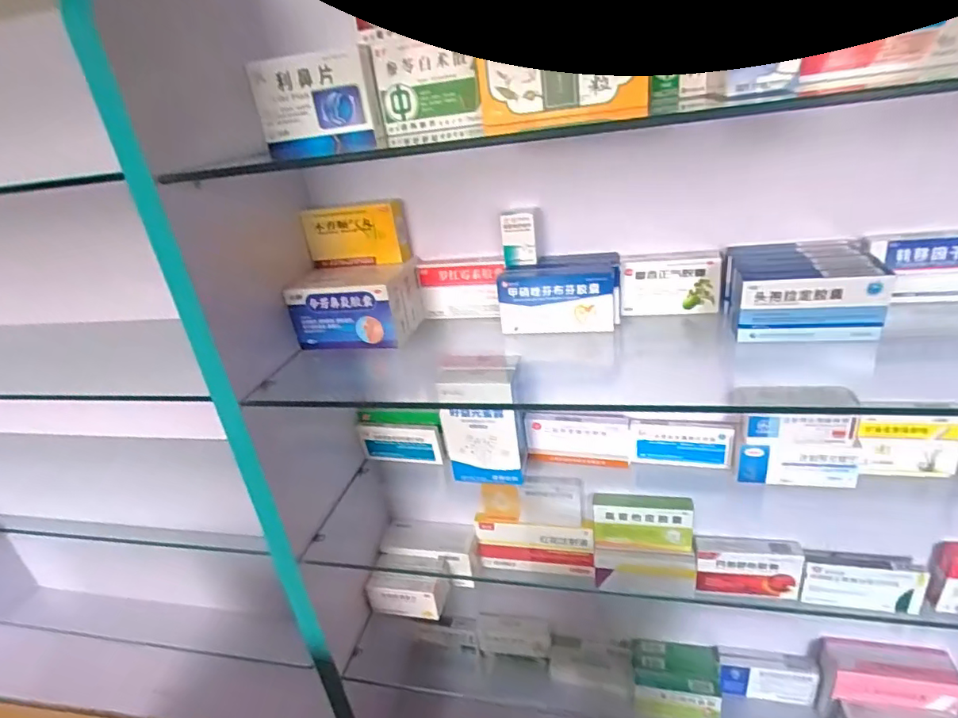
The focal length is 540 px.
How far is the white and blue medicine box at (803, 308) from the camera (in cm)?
51.8
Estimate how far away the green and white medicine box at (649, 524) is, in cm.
79.5
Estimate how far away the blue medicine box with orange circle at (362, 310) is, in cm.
67.9
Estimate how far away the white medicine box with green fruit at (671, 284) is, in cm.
62.0
